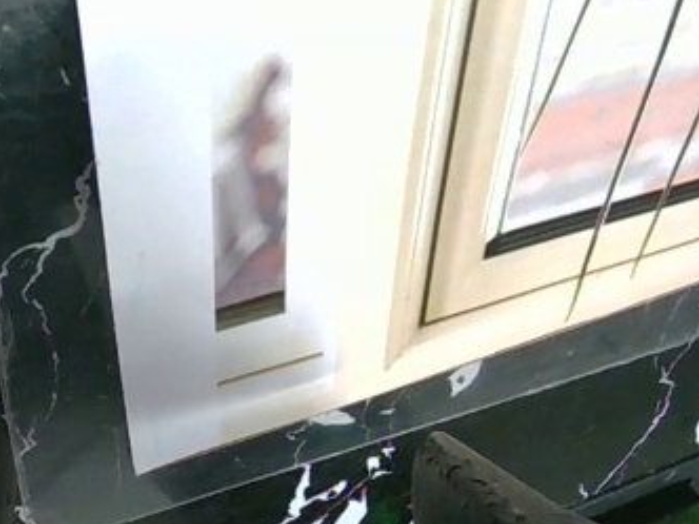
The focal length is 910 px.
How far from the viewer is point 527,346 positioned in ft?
0.64

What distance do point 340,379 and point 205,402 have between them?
0.083ft

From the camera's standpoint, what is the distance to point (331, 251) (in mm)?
147

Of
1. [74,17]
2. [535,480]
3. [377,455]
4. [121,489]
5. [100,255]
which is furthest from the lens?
[535,480]

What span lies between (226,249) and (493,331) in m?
0.07

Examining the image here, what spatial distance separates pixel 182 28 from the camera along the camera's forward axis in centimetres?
11.3

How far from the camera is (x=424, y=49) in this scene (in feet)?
0.44

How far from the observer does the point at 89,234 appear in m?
0.13

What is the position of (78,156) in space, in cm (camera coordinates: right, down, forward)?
(-3.7, -1.5, 12.3)

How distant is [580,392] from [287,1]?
5.64 inches

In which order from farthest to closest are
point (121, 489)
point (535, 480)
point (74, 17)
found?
point (535, 480) > point (121, 489) > point (74, 17)

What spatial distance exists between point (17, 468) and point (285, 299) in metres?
0.06

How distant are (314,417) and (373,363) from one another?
0.069 ft

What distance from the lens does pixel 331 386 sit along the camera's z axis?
0.552 feet

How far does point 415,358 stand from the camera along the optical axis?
17.4cm

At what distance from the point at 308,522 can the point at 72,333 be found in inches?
3.53

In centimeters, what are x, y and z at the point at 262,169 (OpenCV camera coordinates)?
(-1.3, -1.3, 13.1)

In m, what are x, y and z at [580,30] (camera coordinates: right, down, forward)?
(0.034, -0.035, 0.147)

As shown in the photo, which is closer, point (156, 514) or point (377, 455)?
point (156, 514)

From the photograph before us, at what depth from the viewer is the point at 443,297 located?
16.7 cm

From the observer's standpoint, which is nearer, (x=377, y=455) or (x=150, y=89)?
(x=150, y=89)

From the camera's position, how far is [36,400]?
145 millimetres

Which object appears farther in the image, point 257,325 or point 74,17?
point 257,325
